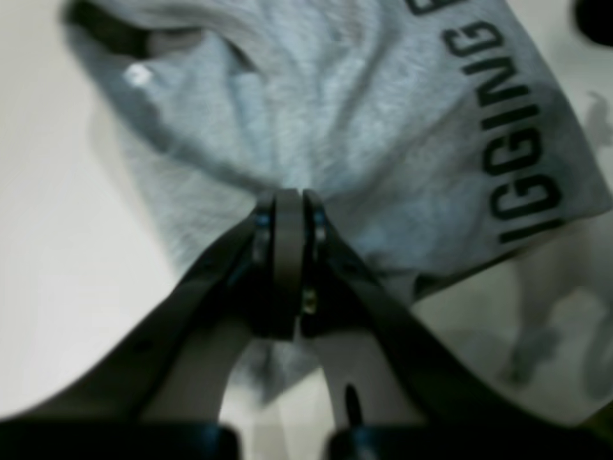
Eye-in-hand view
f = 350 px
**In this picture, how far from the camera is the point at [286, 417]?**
7.5 inches

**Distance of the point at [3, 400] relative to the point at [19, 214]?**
4.1 inches

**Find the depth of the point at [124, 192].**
8.0 inches

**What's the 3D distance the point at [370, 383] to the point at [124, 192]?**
7.5 inches

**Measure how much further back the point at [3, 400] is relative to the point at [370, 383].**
4.2 inches

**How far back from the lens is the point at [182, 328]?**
2.6 inches

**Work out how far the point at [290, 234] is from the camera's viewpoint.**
3.8 inches

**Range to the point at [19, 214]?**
7.7 inches

